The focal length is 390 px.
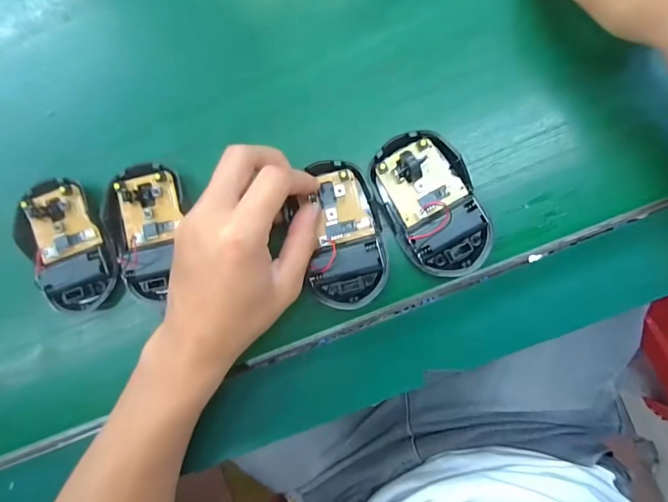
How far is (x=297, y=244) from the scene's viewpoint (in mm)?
242

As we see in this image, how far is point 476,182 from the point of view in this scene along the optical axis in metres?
0.263

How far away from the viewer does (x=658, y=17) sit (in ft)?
0.654

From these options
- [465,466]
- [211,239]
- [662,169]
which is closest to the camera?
[211,239]

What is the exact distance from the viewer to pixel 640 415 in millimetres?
1012

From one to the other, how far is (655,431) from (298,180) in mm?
1238

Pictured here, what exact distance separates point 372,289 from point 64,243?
22.0 centimetres

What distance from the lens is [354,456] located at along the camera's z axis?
0.438 m

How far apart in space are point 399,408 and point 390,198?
0.288 m

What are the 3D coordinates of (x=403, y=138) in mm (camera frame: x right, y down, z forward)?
(46, -74, 260)

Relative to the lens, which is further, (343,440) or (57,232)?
(343,440)

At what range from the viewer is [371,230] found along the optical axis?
0.869ft

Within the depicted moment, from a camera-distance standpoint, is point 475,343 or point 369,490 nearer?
point 475,343

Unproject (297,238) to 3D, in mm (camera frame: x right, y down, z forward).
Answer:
(-23, -8, 243)

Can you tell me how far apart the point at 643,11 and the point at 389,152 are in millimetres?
147

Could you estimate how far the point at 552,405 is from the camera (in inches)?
16.55

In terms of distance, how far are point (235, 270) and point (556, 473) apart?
36.9cm

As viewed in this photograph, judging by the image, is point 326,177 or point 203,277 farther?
point 326,177

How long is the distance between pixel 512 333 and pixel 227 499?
42.10 inches

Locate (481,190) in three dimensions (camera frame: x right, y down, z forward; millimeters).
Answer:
(98, -40, 262)

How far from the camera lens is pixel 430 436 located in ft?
1.388

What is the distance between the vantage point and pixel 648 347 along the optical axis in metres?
0.860

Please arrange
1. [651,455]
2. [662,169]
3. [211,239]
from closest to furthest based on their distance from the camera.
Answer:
[211,239] → [662,169] → [651,455]
